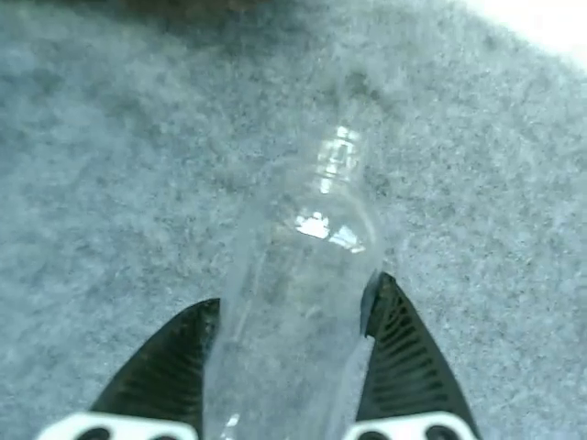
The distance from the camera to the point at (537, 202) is 6.6 in.
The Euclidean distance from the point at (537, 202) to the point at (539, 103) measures 1.5 in.
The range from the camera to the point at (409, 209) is 6.4 in.
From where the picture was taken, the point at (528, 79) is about 6.3 in away.
